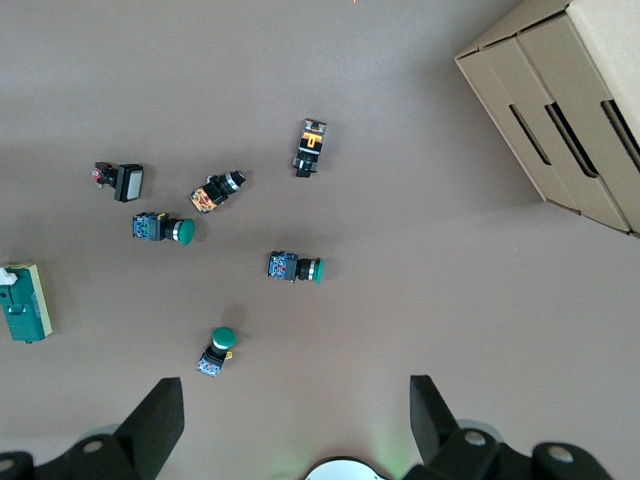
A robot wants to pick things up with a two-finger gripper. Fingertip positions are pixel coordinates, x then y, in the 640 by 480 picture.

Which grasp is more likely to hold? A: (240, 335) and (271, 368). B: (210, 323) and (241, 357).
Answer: B

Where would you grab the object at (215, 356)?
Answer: [[198, 343], [238, 363]]

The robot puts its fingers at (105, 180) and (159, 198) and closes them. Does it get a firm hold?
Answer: No

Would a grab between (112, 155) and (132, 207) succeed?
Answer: Yes

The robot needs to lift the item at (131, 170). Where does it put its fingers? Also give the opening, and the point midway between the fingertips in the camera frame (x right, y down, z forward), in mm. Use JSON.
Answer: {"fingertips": [[114, 204], [132, 149]], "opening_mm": 86, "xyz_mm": [-281, -90, 542]}

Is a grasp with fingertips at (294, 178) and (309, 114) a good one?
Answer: Yes

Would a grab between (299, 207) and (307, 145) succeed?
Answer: No

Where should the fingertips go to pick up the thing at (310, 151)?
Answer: [[292, 144], [328, 153]]

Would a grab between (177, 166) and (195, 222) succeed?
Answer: No

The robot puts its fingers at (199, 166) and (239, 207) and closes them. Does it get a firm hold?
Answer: Yes

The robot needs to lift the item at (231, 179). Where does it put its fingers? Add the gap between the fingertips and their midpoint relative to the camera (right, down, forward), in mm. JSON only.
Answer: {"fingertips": [[205, 171], [233, 203]], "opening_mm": 58, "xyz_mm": [-145, -76, 546]}

